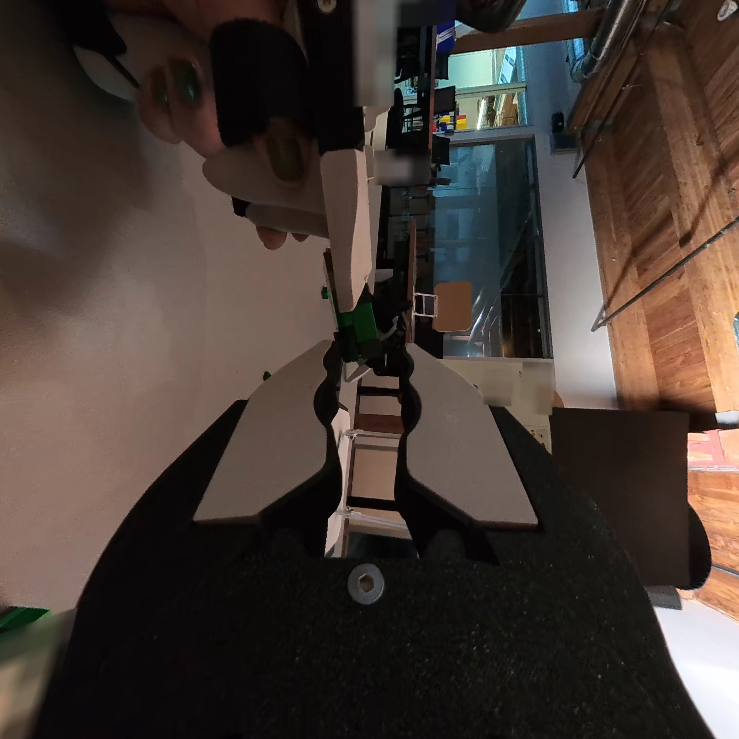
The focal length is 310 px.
Does the spot at pixel (522, 485) lie beyond 0.2 metres of the camera? Reply YES or NO. NO
Quick check: how far is the spot at pixel (147, 442) from the spot at pixel (522, 485)? Roughly is fine. 0.2 metres
Not the pixel distance, the real one: how far is the spot at pixel (534, 290) from the spot at pixel (520, 246)? Roughly is fine. 0.7 metres
